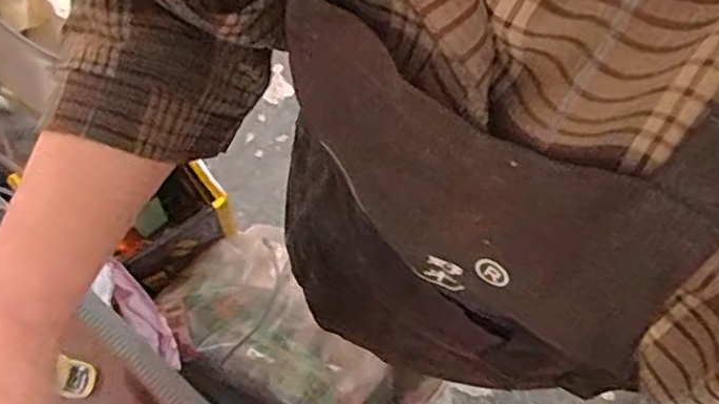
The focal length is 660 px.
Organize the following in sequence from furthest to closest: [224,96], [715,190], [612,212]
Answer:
[224,96] > [612,212] > [715,190]

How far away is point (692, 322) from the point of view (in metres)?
0.225

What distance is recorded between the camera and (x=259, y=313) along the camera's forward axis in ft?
3.201

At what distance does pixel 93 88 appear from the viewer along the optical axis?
0.321 metres

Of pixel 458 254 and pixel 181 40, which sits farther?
pixel 181 40

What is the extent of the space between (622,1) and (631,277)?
97 mm

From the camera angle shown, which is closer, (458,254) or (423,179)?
(423,179)

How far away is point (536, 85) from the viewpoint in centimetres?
19.3

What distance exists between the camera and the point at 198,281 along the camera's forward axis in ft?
3.346

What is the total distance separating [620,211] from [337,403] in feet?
2.542

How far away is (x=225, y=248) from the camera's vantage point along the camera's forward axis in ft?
3.489

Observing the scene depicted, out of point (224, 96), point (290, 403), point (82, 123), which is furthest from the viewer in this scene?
point (290, 403)

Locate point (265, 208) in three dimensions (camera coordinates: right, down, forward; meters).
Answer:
(-0.184, 0.014, 1.262)

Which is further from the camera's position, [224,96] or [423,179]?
[224,96]

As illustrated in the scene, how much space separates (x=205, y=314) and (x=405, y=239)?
712 mm

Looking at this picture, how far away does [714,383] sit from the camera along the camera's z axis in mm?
215

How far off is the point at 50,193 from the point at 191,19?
0.360ft

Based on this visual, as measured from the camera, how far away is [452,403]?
3.766 feet

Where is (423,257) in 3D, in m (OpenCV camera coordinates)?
(0.027, 0.025, 0.289)

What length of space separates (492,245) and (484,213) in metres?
0.021

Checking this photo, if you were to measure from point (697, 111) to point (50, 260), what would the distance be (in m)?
0.271

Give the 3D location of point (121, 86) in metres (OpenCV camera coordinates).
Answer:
(-0.118, -0.056, 0.324)

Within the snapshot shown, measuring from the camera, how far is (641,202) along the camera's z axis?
0.195 meters
